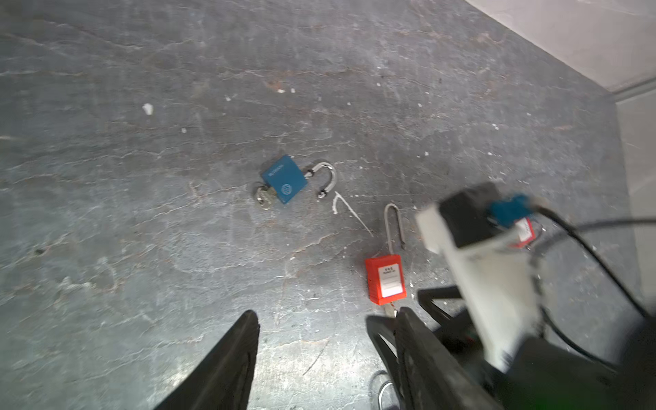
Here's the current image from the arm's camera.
<question>The red padlock at 386,282 won't move. To reach it, does the blue padlock at 285,180 go up or down in the image? Format: JSON</question>
<answer>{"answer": "down"}</answer>
<question>Horizontally in the image, which side of the red padlock at 386,282 is the gripper on? Format: JSON</question>
<answer>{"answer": "left"}</answer>
<question>Which way, left or right, should the red padlock at 386,282 be dragged across the image to reach the blue padlock at 285,180? Format: JSON</question>
<answer>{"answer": "left"}</answer>
